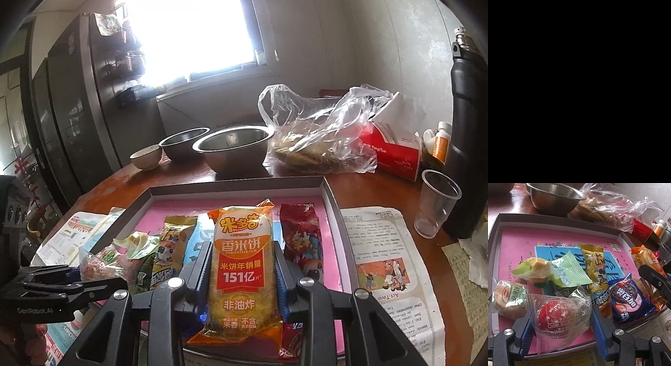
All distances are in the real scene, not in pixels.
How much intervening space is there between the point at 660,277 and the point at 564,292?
12.5cm

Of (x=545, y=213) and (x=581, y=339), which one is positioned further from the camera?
(x=545, y=213)

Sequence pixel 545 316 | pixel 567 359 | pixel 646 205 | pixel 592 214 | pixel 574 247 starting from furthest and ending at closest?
pixel 592 214
pixel 646 205
pixel 574 247
pixel 567 359
pixel 545 316

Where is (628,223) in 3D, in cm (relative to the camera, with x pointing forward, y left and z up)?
(39.4, -17.2, 17.0)

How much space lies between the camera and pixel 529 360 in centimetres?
10.6

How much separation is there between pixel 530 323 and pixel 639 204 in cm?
37.7

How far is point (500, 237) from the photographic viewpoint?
178 mm

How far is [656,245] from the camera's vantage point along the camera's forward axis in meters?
0.523

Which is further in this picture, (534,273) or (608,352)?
(534,273)

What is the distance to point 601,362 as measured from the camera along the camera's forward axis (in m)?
0.136

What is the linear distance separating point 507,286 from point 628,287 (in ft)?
0.505

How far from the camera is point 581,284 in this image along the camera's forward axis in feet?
0.464

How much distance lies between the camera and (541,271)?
142 millimetres

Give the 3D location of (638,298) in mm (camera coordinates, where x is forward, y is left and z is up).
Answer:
(162, -81, -32)

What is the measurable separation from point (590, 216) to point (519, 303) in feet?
1.163

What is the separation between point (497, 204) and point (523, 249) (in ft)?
0.762

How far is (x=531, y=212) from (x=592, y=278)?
0.265 m

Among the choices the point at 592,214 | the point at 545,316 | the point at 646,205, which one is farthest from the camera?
the point at 592,214

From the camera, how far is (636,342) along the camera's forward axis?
73 mm

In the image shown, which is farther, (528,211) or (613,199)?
(613,199)

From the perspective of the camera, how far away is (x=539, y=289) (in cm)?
15.5

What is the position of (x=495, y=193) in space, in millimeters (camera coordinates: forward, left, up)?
(289, 261, 264)

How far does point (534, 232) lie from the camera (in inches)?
8.78
